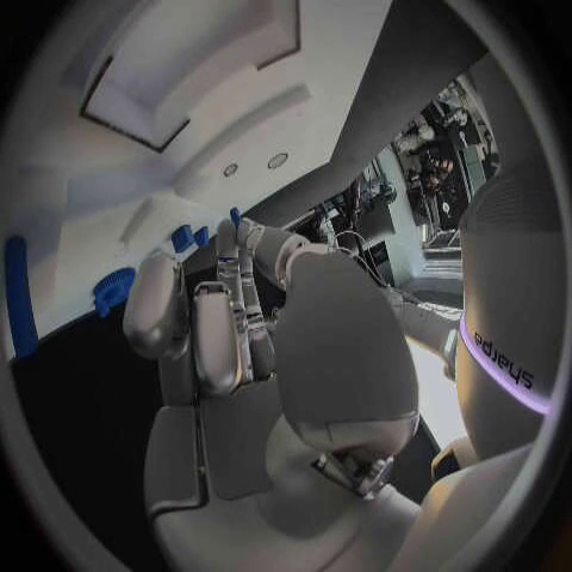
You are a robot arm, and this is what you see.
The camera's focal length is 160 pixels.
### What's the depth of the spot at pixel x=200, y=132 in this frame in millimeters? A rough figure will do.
About 68 millimetres.

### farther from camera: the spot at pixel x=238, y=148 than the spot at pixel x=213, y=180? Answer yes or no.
No.

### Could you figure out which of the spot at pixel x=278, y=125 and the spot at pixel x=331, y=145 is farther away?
The spot at pixel x=331, y=145.

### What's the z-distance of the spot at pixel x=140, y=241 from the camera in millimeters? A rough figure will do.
About 114 millimetres.

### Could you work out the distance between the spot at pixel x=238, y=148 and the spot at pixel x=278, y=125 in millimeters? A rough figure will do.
About 31 millimetres.

